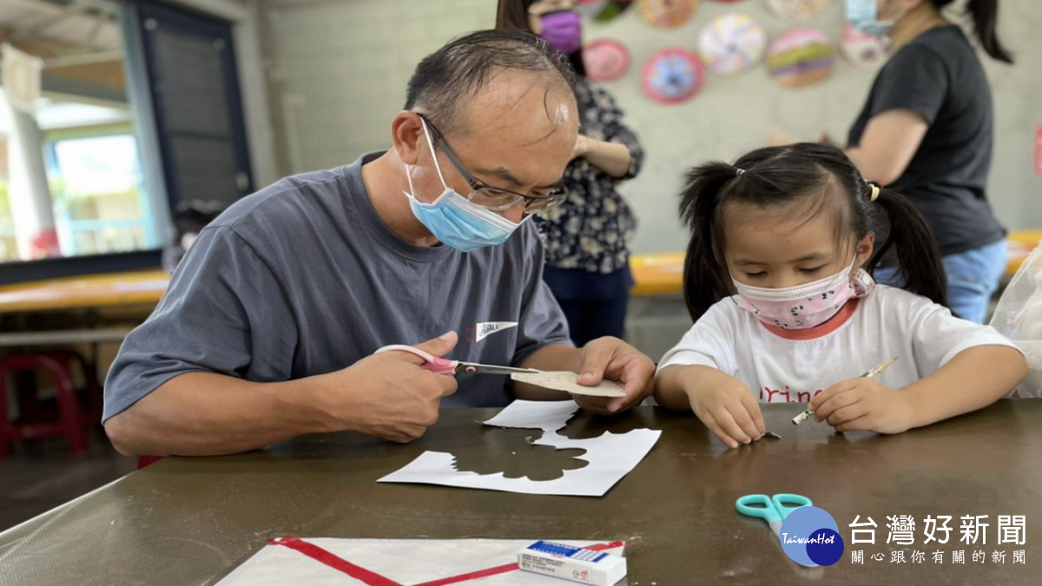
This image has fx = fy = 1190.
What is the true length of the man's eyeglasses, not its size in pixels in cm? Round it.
17 centimeters

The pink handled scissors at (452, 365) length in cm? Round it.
16 centimeters

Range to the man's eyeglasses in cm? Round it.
122 centimeters

